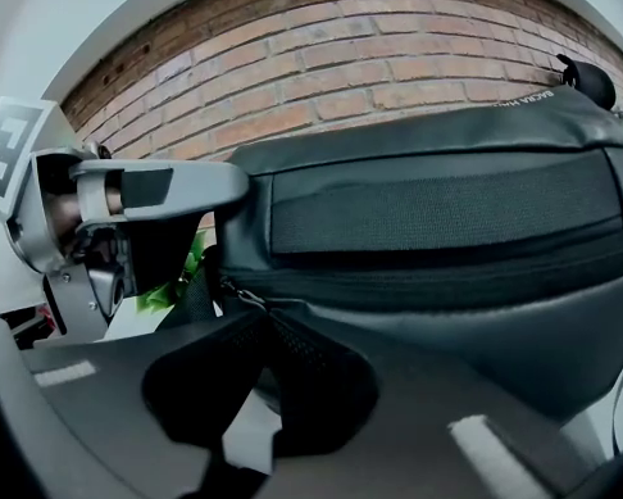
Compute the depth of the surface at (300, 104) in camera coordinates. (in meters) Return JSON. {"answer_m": 0.329}
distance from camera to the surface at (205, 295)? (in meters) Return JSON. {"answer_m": 0.114}
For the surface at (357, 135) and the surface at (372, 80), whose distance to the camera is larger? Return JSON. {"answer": "surface at (372, 80)"}
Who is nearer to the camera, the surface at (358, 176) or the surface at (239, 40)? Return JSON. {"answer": "surface at (358, 176)"}
